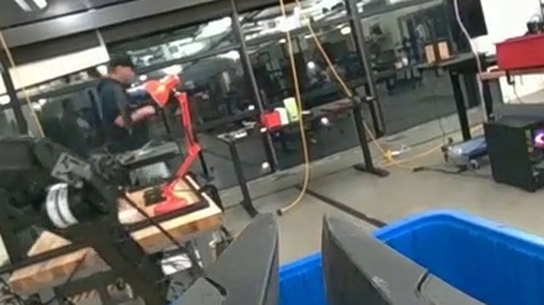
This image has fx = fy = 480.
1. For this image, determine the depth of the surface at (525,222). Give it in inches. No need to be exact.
about 118 inches
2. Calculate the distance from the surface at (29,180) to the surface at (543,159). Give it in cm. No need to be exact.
about 363 centimeters
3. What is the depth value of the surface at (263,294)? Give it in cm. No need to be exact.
about 7 centimeters
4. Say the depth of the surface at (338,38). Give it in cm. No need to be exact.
about 539 centimeters
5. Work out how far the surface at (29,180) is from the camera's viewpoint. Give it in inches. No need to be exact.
about 22 inches
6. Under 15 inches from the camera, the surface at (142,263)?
no
